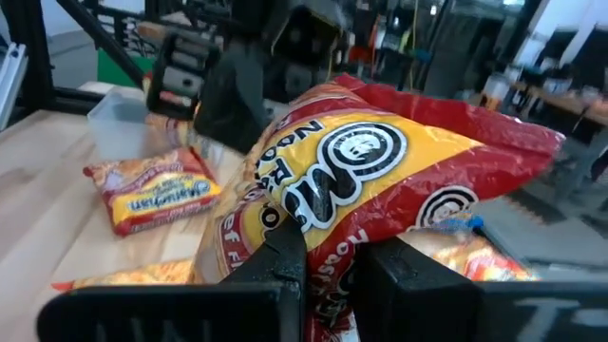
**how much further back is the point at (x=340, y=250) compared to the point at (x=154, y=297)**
Something like 4.0 cm.

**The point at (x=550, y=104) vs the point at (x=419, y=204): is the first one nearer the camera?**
No

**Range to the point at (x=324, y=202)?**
Depth: 7.9 cm.

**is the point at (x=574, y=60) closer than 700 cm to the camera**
Yes

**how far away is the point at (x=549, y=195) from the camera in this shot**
Around 281.1 cm.

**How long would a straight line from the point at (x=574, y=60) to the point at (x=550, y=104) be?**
Close to 90.0 cm.

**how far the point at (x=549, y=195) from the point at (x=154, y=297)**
Around 360.4 cm.

